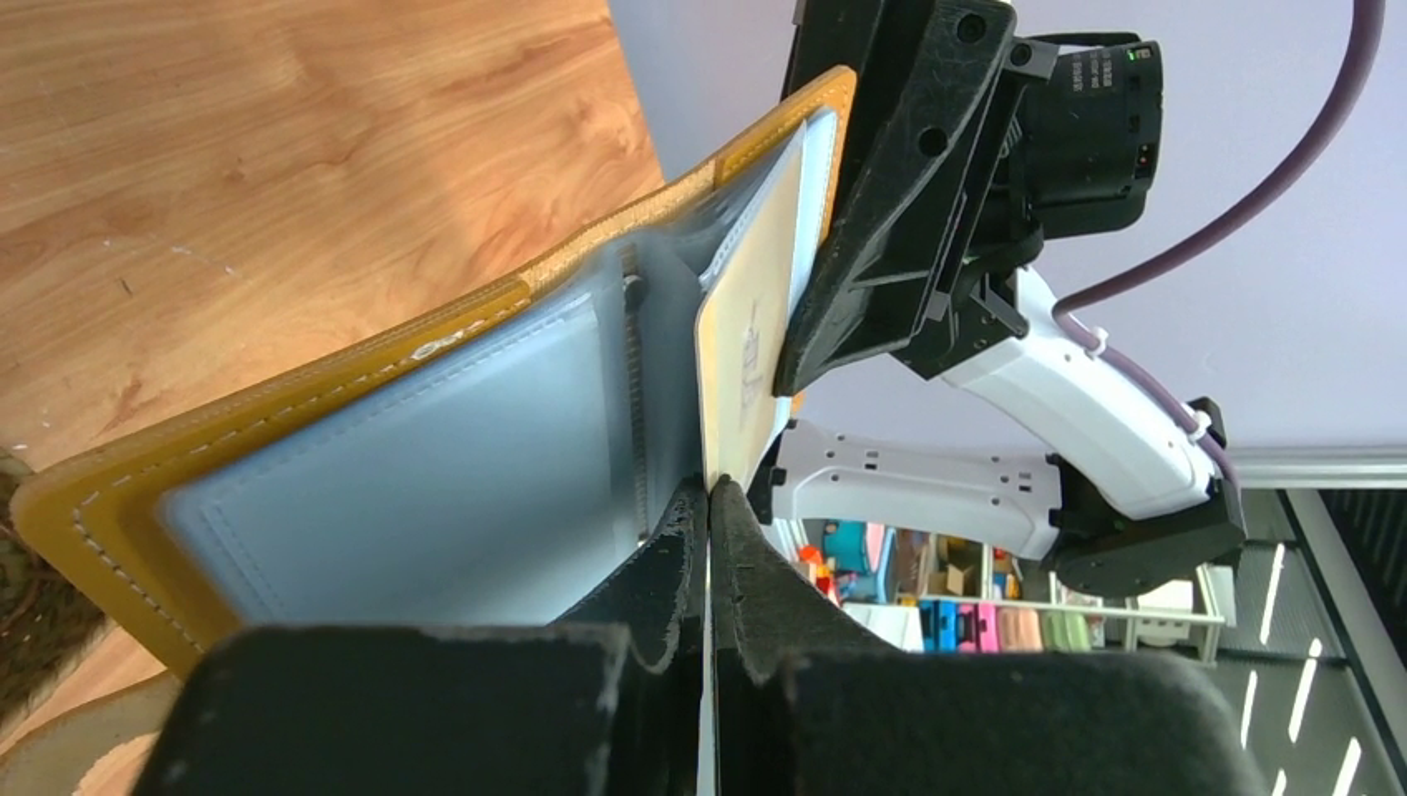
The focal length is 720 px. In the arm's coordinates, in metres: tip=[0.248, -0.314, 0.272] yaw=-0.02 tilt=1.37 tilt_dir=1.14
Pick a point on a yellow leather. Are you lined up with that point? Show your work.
Yellow leather: at (85, 504)
Spot straight below the gripper: (74, 513)
Offset right in the picture: about -0.097 m
Offset up in the picture: about -0.011 m
Picture right, in the arm's axes = (cos(yaw), sin(yaw)) = (cos(-0.02), sin(-0.02)) = (1.000, -0.020)
Picture up, in the arm's axes = (-sin(yaw), cos(yaw)) = (0.020, 1.000)
Move = offset right * picture right + offset up * picture up = -0.097 * (1.000, -0.020) + (-0.011) * (0.020, 1.000) = (-0.097, -0.009) m
Goal = tip + move = (0.248, -0.314) + (-0.097, -0.009) = (0.151, -0.323) m
Distance to move = sqrt((-0.097)^2 + (-0.009)^2) = 0.097 m
Lined up (within 0.02 m)? 0.097 >= 0.02, so no
